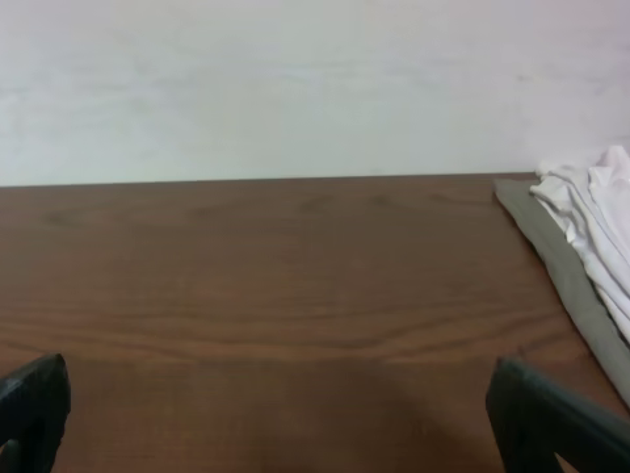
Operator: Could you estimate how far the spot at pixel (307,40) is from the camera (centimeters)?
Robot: The camera is 53 cm from the spot at pixel (307,40).
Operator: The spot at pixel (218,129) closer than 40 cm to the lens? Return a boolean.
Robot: false
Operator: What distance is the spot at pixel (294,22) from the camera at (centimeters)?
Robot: 52 cm or so.
